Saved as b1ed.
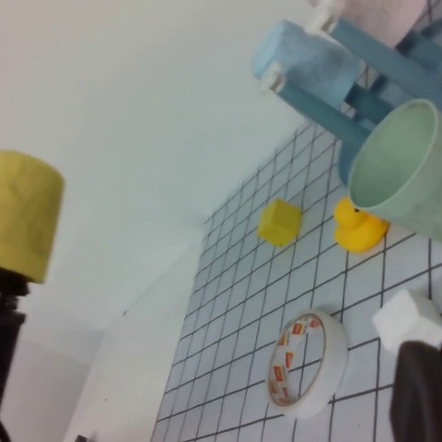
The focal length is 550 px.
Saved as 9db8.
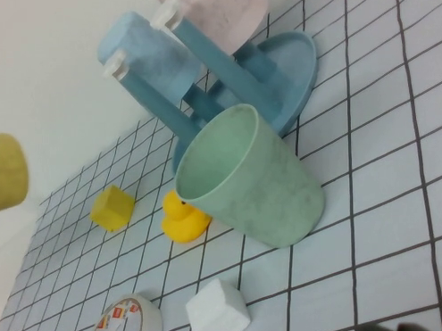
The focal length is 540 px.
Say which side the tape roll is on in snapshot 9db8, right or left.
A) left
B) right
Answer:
A) left
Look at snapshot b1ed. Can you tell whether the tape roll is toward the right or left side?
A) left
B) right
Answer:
B) right
